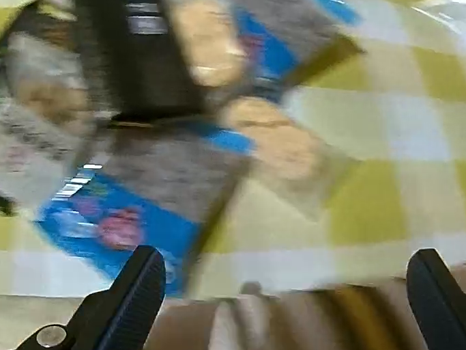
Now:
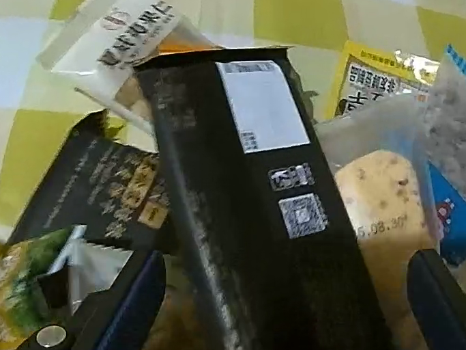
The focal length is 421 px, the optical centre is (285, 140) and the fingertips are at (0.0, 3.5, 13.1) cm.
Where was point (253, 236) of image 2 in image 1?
[110, 32]
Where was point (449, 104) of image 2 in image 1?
out of view
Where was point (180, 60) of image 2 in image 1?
out of view
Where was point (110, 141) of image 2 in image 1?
[43, 12]
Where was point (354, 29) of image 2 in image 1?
out of view
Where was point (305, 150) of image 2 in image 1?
out of view
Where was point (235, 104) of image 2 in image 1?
out of view
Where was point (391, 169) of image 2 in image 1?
[209, 7]
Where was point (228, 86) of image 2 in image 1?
out of view
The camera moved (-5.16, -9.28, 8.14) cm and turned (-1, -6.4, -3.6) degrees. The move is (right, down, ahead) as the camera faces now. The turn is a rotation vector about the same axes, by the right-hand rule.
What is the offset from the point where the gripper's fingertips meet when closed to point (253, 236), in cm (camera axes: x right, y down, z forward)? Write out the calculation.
Same point in image 1: (110, 32)
Lens distortion: too large to triangulate
Depth by eye: about 12.3 cm
Right of the camera = (x - centre x) * depth / focal length = (253 - 285) * 12.3 / 421 = -0.9 cm
Down from the camera = (y - centre y) * depth / focal length = (236 - 140) * 12.3 / 421 = 2.8 cm
From the fingertips = (right, down, depth) - fingertips = (-0.9, 2.8, 12.3) - (0.0, 3.5, 13.1) = (-0.9, -0.7, -0.8) cm
Between the fingers? yes
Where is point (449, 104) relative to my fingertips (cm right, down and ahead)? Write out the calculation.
Same point in image 1: out of view, so can't triangulate
Depth by eye: about 17.5 cm
Right of the camera: about 7.3 cm
Down from the camera: about -1.6 cm
From the fingertips = (right, down, depth) - fingertips = (7.3, -1.6, 17.5) - (0.0, 3.5, 13.1) = (7.3, -5.1, 4.4) cm
Between the fingers? no
